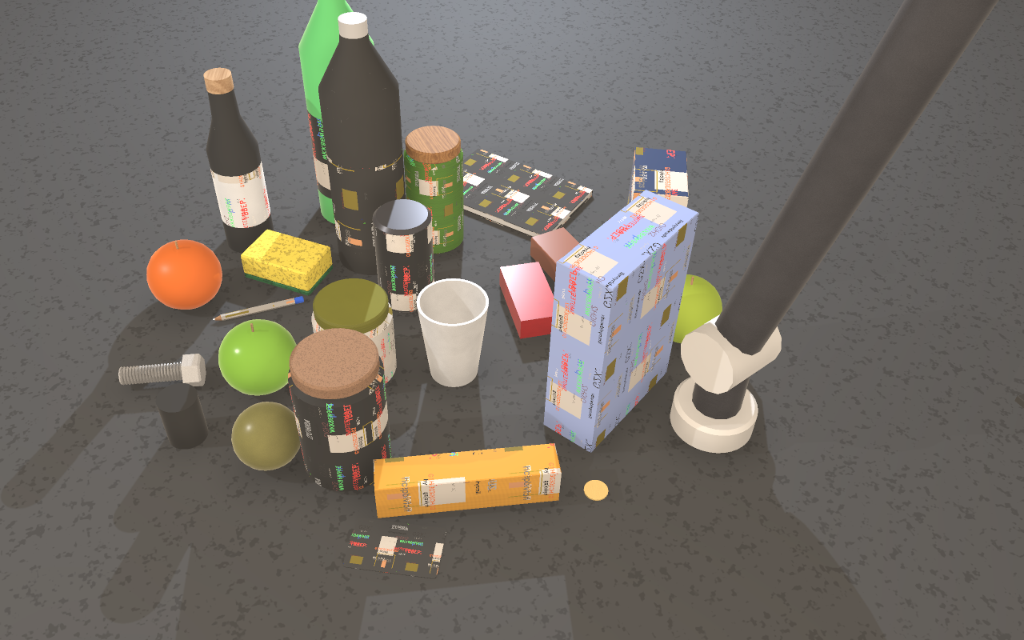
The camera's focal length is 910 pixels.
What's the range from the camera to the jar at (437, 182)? 1.078 m
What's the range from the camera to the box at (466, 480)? 0.839 m
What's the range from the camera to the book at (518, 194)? 1.244 m
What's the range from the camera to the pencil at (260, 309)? 1.062 m
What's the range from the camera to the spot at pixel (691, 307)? 0.997 m
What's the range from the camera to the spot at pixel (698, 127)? 1.411 m
